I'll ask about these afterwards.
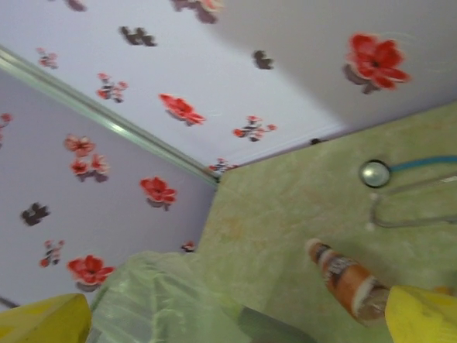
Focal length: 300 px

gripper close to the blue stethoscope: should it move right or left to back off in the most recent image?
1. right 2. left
2
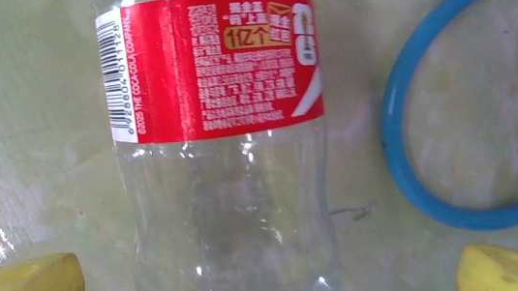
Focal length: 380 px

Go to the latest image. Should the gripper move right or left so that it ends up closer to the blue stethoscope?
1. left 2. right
2
